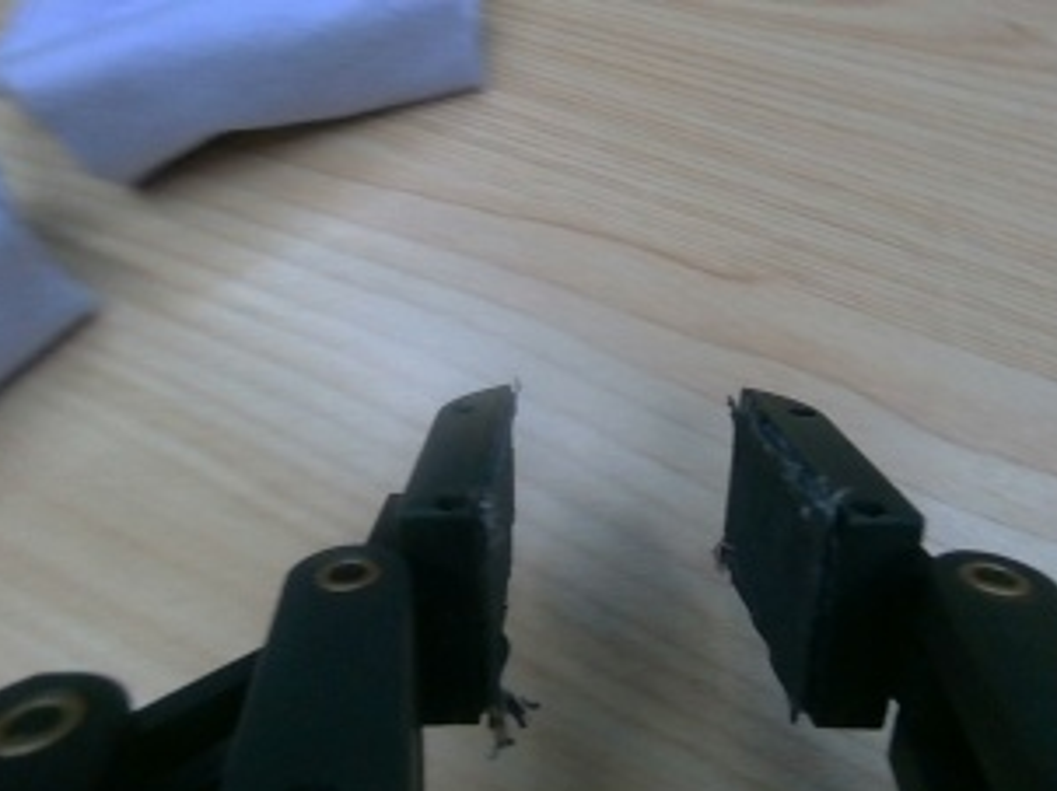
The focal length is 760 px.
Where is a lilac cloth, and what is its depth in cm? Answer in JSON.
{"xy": [138, 75], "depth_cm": 13.6}
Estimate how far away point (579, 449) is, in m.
0.131
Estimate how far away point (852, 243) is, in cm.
15.1
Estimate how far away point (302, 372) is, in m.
0.140
